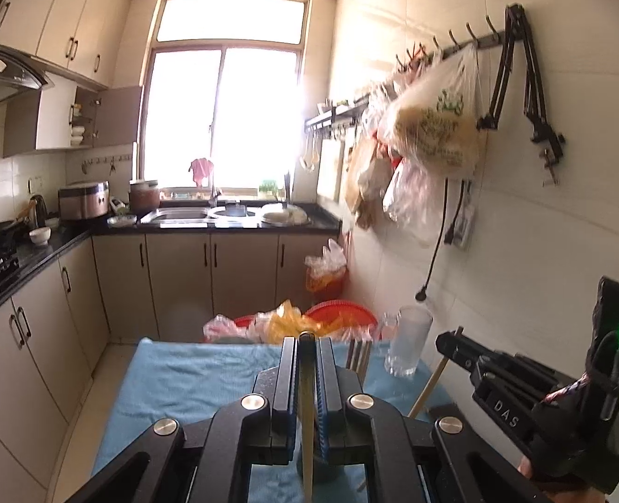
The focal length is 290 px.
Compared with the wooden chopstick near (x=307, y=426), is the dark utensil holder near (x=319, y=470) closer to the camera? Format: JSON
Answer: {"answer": false}
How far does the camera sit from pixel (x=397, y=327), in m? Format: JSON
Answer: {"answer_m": 0.610}
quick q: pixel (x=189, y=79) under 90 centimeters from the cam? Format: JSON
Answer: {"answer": false}
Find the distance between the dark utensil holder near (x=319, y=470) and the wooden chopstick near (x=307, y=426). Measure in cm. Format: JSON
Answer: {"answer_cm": 30.3}
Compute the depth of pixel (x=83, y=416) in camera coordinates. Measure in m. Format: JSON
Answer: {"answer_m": 0.914}
